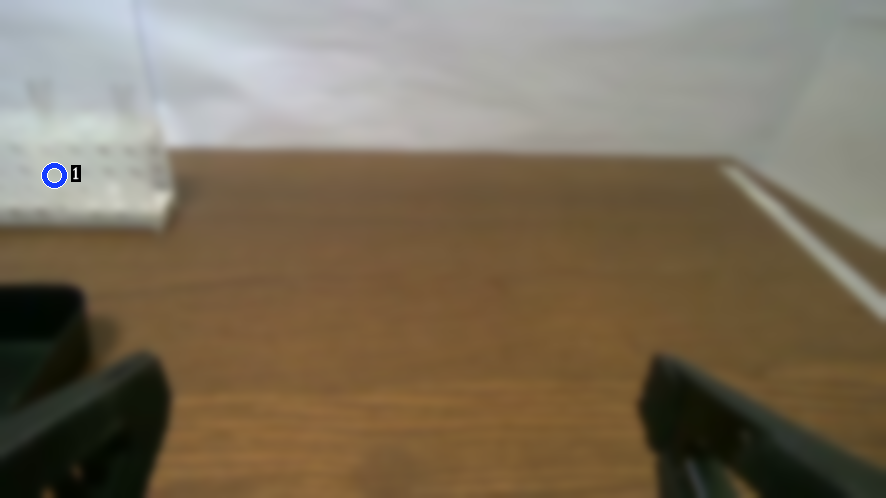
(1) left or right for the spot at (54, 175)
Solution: Left.
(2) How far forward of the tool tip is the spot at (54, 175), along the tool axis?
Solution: 12.3 in.
